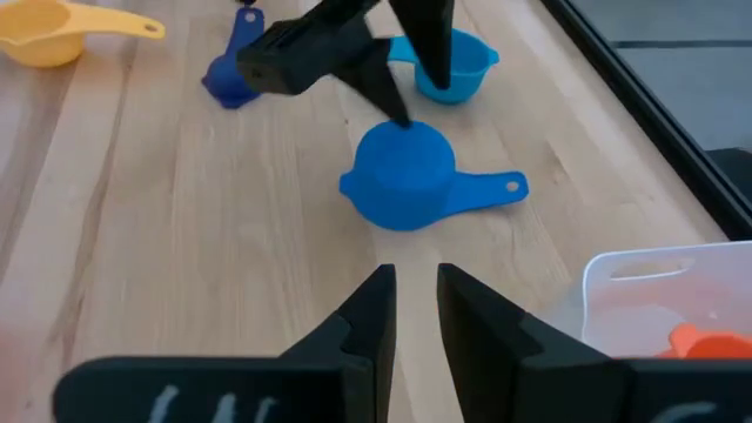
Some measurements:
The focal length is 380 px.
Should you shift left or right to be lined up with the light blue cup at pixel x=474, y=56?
right
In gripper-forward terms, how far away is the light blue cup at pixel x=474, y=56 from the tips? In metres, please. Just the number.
0.294
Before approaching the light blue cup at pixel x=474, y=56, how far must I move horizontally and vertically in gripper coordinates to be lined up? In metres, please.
right 0.081 / up 0.069
